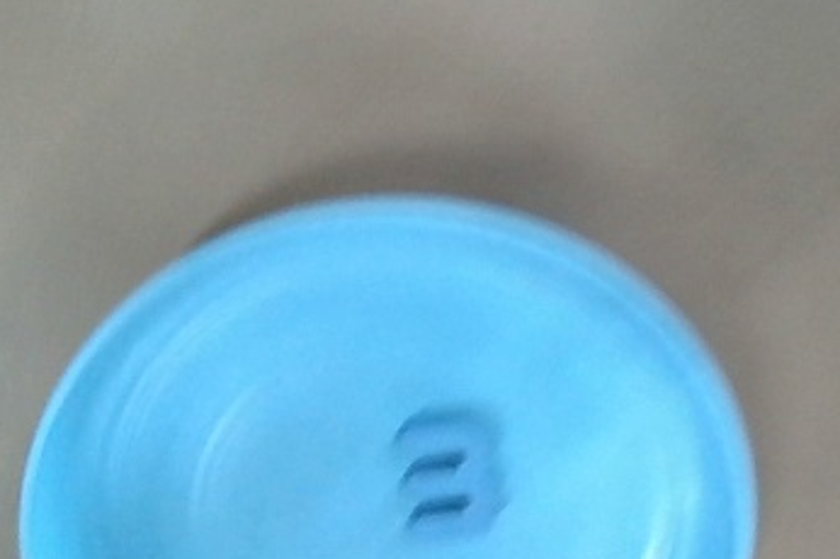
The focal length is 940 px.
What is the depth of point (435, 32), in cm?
23.0
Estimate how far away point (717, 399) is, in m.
0.24
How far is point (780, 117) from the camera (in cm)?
24.4
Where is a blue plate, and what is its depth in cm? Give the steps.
Pixel: (384, 426)
Endpoints: (22, 500), (755, 481)
Apparent size = √((755 − 22)² + (500 − 481)²) = 733 px
True size ≈ 19.2 cm
Depth = focal length × true size / apparent size = 940 × 19.2 / 733 = 24.6 cm
